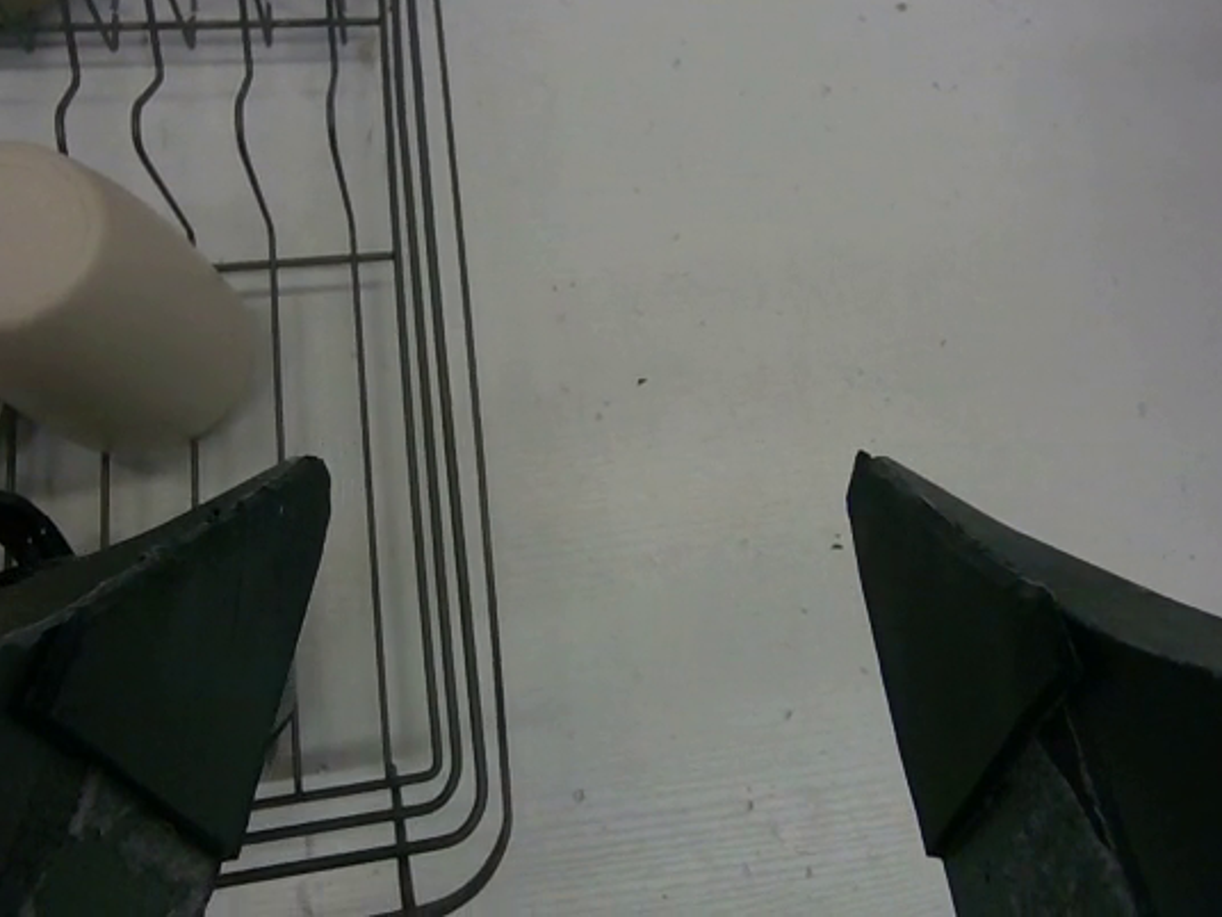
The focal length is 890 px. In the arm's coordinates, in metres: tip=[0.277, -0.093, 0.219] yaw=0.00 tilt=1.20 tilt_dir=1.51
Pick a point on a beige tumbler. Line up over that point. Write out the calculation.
Beige tumbler: pixel (46, 279)
Going straight down, the gripper lands at: (518, 626)
Offset right in the image ≈ -0.127 m
Offset up in the image ≈ 0.070 m
Image right, in the arm's axes = (cos(yaw), sin(yaw)) = (cos(0.00), sin(0.00)) = (1.000, 0.000)
Image up, in the arm's axes = (-sin(yaw), cos(yaw)) = (0.000, 1.000)
Move = offset right × image right + offset up × image up = -0.127 × (1.000, 0.000) + 0.070 × (0.000, 1.000) = (-0.127, 0.070) m
New position = tip + move = (0.277, -0.093) + (-0.127, 0.070) = (0.150, -0.023) m
Length of the move = √((-0.127)² + 0.070²) = 0.145 m
Lined up to begin with (within 0.02 m)? 0.145 ≥ 0.02, so no
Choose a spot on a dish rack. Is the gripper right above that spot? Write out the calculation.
Dish rack: pixel (263, 96)
Going straight down, the gripper lands at: (518, 626)
Offset right in the image ≈ -0.118 m
Offset up in the image ≈ 0.215 m
Image right, in the arm's axes = (cos(yaw), sin(yaw)) = (cos(0.00), sin(0.00)) = (1.000, 0.000)
Image up, in the arm's axes = (-sin(yaw), cos(yaw)) = (0.000, 1.000)
Move = offset right × image right + offset up × image up = -0.118 × (1.000, 0.000) + 0.215 × (0.000, 1.000) = (-0.118, 0.215) m
New position = tip + move = (0.277, -0.093) + (-0.118, 0.215) = (0.159, 0.122) m
Length of the move = √((-0.118)² + 0.215²) = 0.245 m
Lined up (within 0.02 m)? 0.245 ≥ 0.02, so no
